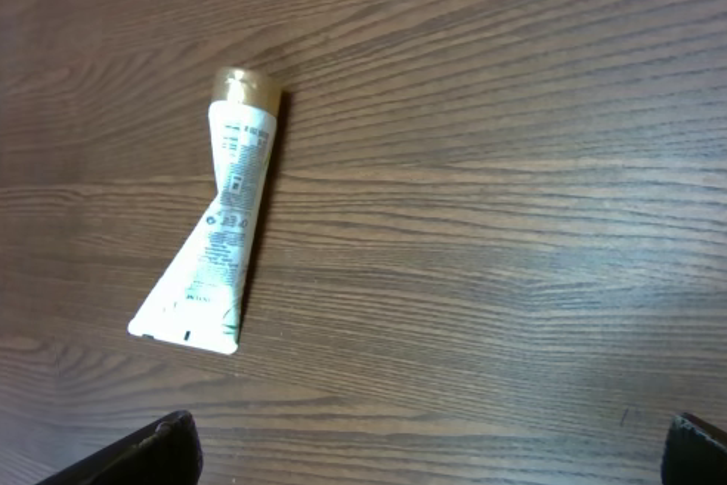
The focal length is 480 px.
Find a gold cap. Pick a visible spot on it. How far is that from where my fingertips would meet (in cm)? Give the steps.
Where the fingertips would meet: pixel (427, 438), depth ≈ 9.5 cm
Gold cap: pixel (244, 86), depth ≈ 33.4 cm
Ahead = object depth - fingertip depth = 33.4 - 9.5 = 23.9 cm
Right of the fingertips ≈ -12.9 cm
Down from the fingertips ≈ -15.8 cm
Straight-line distance = √(ahead² + right² + down²) = √(23.9² + (-12.9)² + (-15.8)²) = 31.4 cm
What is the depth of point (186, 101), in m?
0.419
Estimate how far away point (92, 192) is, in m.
0.467
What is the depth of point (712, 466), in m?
0.078
